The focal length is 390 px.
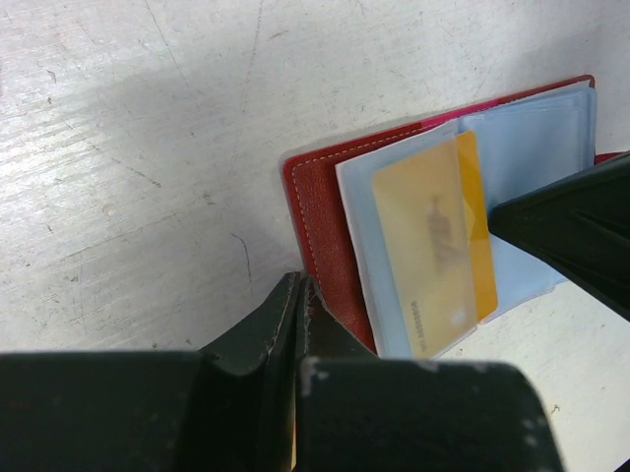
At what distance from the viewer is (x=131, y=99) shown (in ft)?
0.382

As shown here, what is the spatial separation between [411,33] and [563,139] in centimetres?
9.2

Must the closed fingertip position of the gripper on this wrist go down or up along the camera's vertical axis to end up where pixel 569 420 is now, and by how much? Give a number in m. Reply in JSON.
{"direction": "down", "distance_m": 0.103}

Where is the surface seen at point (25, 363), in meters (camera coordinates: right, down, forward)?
(-0.025, 0.011, 0.033)

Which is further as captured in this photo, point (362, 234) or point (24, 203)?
point (362, 234)

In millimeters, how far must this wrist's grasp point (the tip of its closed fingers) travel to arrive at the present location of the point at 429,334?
65

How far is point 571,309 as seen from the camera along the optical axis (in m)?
0.225

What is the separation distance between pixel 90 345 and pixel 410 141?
0.136 meters

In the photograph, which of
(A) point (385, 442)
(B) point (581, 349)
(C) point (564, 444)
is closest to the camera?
(A) point (385, 442)

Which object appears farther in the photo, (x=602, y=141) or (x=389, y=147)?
(x=602, y=141)

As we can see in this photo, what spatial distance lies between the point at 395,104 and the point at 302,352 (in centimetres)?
10.9

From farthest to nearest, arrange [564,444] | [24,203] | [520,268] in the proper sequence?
[564,444]
[520,268]
[24,203]

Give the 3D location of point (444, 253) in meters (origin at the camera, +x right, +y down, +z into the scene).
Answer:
(0.055, 0.005, 0.163)

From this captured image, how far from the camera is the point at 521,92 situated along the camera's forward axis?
0.560 feet

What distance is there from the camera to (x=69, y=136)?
0.113 metres

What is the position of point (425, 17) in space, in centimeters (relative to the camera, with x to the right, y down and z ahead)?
(4.3, -8.5, 14.5)

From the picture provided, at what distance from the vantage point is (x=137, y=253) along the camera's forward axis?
12.8 cm

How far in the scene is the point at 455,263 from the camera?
0.548ft

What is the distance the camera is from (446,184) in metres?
0.156

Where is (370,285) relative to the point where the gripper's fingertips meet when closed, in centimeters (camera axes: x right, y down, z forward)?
(2.8, 0.1, 0.4)

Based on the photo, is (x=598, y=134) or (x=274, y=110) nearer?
(x=274, y=110)

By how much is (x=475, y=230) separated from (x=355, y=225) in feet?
0.195

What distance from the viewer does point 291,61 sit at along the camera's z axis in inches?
5.17

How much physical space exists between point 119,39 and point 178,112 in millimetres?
25

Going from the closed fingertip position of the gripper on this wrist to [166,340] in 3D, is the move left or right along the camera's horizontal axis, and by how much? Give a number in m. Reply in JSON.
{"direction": "left", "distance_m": 0.048}

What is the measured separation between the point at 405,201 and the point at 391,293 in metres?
0.038

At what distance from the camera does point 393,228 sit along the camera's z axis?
151mm
